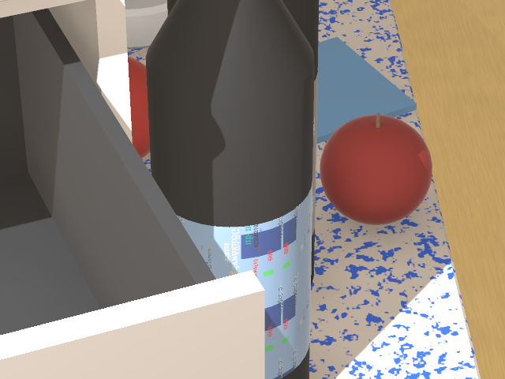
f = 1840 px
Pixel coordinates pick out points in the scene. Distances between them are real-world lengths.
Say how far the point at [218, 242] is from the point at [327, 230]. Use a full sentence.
The segment joining the point at [218, 242] and the point at [327, 230] has a length of 0.25 meters.
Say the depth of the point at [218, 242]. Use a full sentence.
The point at [218, 242] lies at roughly 0.97 meters from the camera.
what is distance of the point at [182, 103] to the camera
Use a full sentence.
The camera sees the point at [182, 103] at a depth of 0.93 meters.
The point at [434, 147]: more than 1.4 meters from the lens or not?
yes
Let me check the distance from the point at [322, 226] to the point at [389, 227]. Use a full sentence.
The point at [322, 226] and the point at [389, 227] are 0.04 meters apart.
